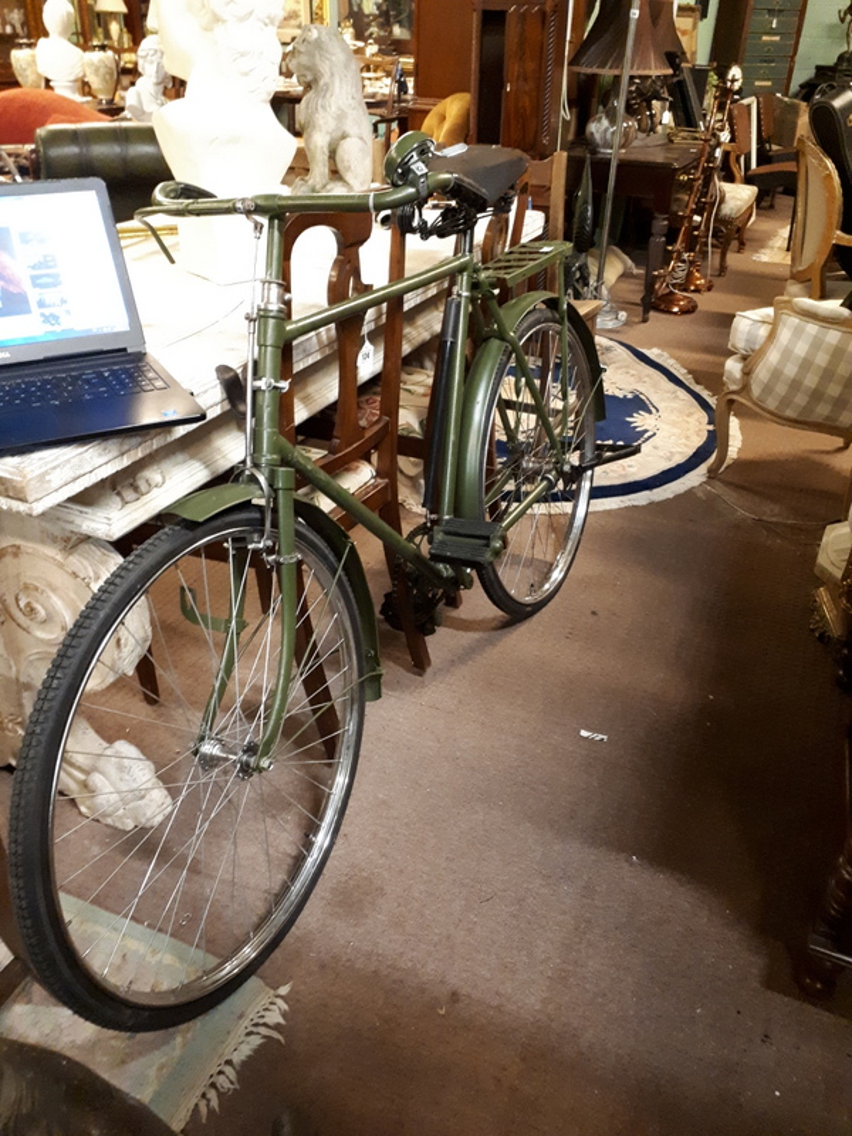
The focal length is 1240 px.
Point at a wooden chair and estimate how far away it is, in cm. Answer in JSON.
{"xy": [342, 413], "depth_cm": 194.6}
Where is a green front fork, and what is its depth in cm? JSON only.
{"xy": [283, 619], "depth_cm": 164.7}
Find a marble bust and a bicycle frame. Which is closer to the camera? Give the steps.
Marble bust: pixel (148, 81), depth ≈ 432.6 cm
Bicycle frame: pixel (293, 460), depth ≈ 165.0 cm
Comparison: 165.0 < 432.6
Answer: bicycle frame
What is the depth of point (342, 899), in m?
1.884
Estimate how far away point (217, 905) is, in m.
1.875
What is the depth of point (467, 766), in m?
2.122
